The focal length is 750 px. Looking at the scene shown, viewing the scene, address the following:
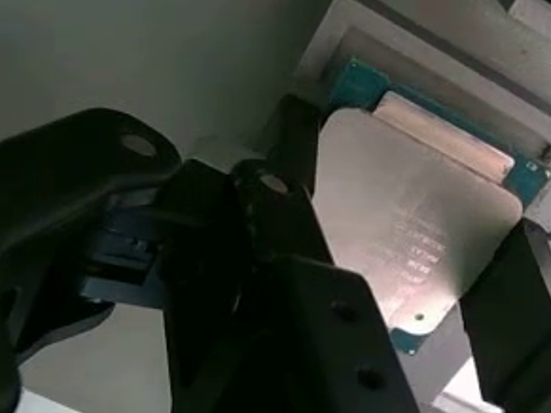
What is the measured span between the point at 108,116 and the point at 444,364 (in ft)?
0.381

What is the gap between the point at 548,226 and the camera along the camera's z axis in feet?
0.551

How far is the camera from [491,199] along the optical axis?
0.453 feet

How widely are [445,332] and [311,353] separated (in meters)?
0.115

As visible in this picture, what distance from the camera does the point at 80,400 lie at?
0.207 meters

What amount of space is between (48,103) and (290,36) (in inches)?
2.16

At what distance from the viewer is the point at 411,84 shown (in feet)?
0.472

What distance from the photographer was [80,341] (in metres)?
0.197

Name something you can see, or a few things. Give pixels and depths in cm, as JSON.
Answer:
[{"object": "cpu", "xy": [417, 218], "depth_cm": 14.1}]

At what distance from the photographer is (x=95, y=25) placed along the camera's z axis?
0.159 meters

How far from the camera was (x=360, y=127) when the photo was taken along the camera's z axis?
133mm

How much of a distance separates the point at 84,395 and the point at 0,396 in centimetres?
14.7

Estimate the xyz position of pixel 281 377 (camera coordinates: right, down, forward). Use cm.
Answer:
(0.1, 1.8, 8.0)

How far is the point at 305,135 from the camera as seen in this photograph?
0.132 m

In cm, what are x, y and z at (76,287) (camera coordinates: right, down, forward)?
(-2.7, 1.1, 10.4)

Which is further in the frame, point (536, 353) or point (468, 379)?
point (468, 379)

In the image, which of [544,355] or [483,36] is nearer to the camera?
[544,355]
